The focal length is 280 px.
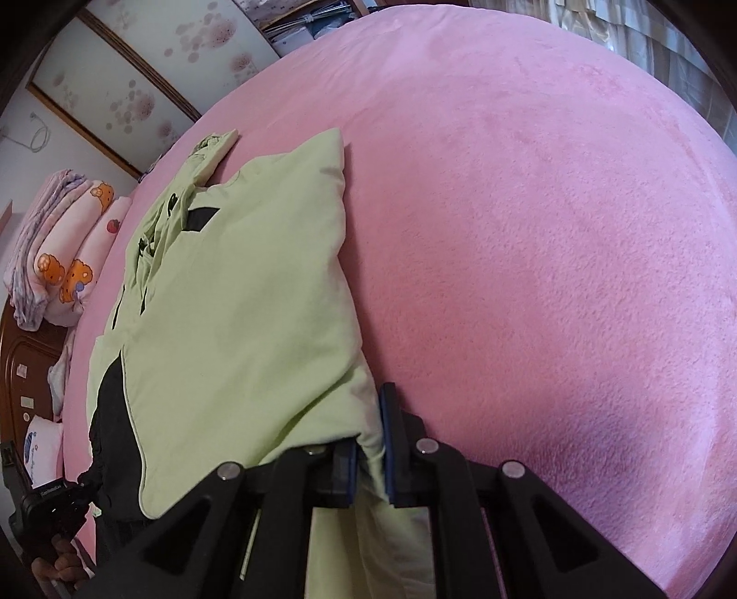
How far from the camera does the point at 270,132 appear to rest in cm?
27.6

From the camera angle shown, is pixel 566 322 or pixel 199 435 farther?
pixel 199 435

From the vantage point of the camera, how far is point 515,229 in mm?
104

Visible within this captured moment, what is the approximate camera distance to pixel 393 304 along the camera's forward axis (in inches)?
4.58

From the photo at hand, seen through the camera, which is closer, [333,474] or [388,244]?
[333,474]

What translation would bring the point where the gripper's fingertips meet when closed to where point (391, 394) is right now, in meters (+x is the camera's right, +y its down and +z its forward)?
(0.007, -0.009, -0.032)

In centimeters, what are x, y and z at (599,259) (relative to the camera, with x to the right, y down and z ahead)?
(9.1, -2.3, 8.3)

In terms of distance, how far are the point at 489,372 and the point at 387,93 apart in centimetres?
25.3

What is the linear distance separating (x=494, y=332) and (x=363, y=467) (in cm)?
6.6

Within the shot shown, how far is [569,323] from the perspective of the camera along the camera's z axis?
0.083 m

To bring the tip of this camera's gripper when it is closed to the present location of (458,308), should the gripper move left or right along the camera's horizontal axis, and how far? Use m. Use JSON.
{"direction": "right", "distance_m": 0.032}

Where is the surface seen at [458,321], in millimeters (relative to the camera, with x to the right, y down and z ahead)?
(33, 1, 102)

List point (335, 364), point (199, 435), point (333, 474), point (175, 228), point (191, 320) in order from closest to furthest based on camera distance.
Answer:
1. point (333, 474)
2. point (335, 364)
3. point (199, 435)
4. point (191, 320)
5. point (175, 228)

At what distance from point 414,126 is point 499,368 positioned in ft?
0.536

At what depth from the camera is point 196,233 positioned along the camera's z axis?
0.222m

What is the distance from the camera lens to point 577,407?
0.237 feet

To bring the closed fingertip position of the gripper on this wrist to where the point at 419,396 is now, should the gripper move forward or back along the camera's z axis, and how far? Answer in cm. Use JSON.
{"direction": "back", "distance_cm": 3.1}

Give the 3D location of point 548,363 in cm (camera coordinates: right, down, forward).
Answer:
(6.1, 1.6, 8.2)

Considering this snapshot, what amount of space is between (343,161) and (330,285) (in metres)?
0.110

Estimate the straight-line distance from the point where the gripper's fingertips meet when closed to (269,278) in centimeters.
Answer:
7.5

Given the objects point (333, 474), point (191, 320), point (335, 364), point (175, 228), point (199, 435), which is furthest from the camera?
point (175, 228)

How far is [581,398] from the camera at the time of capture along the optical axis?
0.072 m

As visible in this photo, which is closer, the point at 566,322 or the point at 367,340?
the point at 566,322

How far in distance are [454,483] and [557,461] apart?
0.131 feet

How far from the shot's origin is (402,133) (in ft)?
0.528

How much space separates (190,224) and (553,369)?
0.316 metres

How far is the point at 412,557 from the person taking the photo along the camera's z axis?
7.5cm
